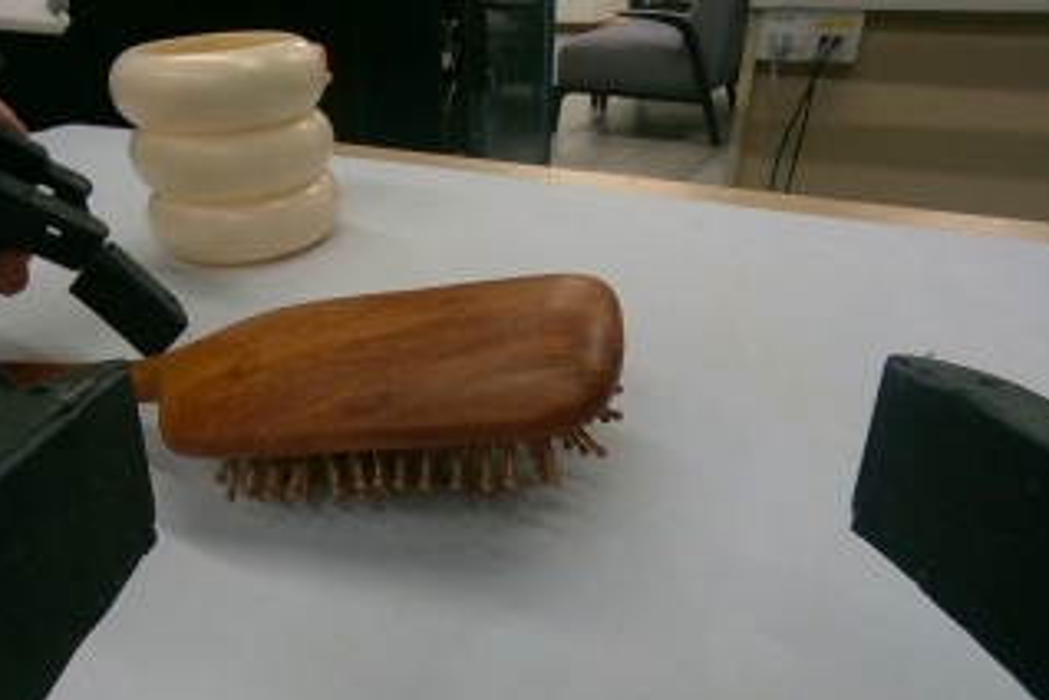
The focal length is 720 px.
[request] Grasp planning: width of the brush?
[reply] 5.8 cm
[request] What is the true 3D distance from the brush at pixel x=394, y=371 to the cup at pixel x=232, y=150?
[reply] 20.8 cm
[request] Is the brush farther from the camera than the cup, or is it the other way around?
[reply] the cup
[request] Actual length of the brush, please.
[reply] 12.3 cm
